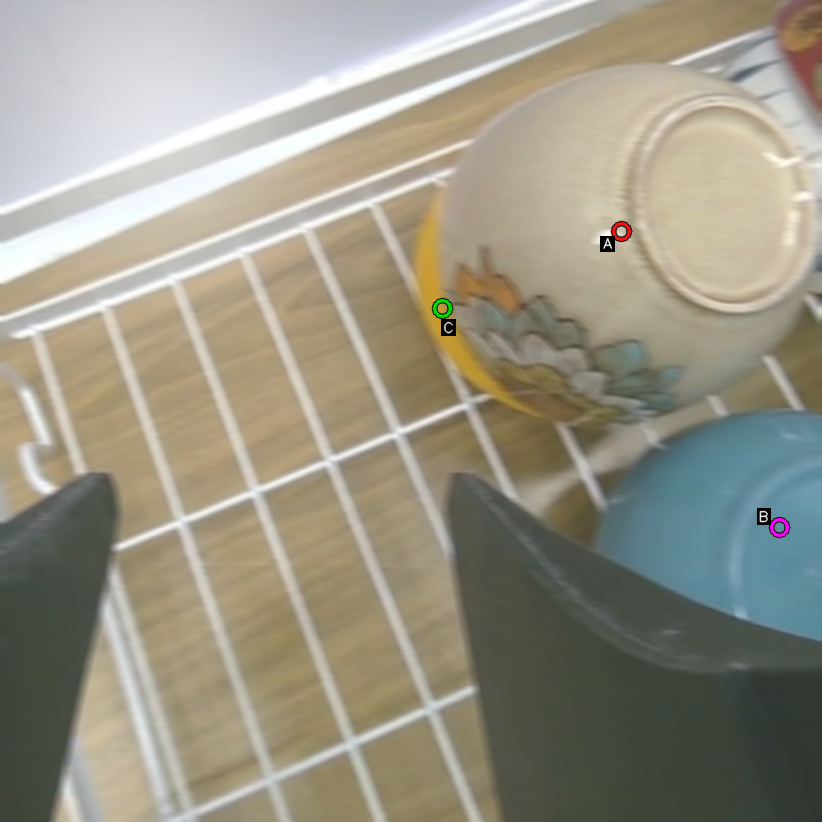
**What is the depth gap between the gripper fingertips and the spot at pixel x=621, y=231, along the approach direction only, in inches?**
3.1

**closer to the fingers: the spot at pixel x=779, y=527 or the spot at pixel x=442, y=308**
spot at pixel x=442, y=308

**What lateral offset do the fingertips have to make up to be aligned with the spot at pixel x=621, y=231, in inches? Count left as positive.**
-3.4

